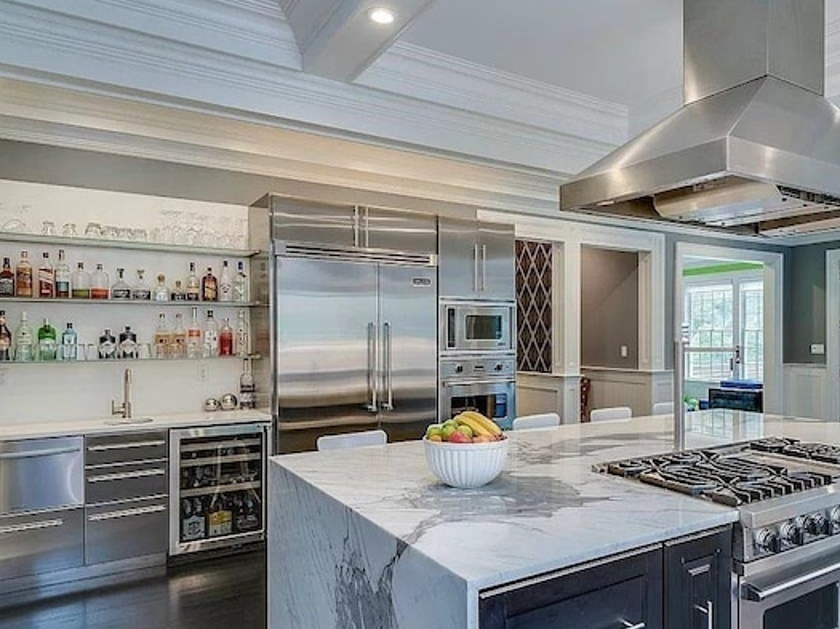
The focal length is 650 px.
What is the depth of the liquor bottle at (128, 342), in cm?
422.7
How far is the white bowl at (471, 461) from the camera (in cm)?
206.4
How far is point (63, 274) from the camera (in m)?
3.994
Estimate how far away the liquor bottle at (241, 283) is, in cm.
459.0
